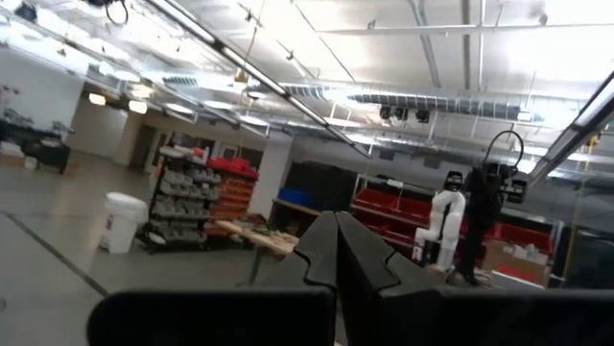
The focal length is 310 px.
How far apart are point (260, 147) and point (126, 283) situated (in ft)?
11.192

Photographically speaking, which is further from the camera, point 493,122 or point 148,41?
point 148,41

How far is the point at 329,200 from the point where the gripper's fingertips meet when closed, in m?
5.348

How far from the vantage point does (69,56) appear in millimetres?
5258

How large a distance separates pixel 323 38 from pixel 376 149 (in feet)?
7.459

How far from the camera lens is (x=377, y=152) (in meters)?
5.503

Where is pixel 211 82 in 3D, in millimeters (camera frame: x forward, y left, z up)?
(5669, 1789, 1713)

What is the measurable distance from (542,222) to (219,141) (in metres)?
5.290

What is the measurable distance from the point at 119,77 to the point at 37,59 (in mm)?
1237

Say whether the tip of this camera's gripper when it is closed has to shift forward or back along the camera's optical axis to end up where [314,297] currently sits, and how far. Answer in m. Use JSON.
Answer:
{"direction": "back", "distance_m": 0.074}

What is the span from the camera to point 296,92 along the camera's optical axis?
16.935ft

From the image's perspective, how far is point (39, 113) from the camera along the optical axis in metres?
5.227

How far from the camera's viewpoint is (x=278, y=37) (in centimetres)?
417.5

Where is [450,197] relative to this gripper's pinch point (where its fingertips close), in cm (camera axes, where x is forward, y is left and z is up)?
(232.0, -109.8, -15.0)

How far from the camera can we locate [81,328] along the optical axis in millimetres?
2110

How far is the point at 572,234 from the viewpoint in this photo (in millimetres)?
4154

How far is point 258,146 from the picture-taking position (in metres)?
5.860

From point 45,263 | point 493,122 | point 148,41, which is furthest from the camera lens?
point 148,41

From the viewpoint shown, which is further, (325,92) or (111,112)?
(111,112)

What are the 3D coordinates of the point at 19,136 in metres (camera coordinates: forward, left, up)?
(5.217, 4.916, 0.660)

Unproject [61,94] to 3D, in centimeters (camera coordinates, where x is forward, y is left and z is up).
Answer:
(532.8, 429.2, 140.7)

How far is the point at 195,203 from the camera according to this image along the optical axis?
4535mm

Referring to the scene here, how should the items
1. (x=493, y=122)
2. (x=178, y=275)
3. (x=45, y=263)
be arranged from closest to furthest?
1. (x=45, y=263)
2. (x=178, y=275)
3. (x=493, y=122)

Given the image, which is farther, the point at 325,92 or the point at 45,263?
the point at 325,92

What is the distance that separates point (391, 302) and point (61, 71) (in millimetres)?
7031

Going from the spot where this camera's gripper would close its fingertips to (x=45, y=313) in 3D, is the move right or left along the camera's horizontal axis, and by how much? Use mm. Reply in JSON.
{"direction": "left", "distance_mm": 1855}

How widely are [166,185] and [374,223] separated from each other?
3.080 meters
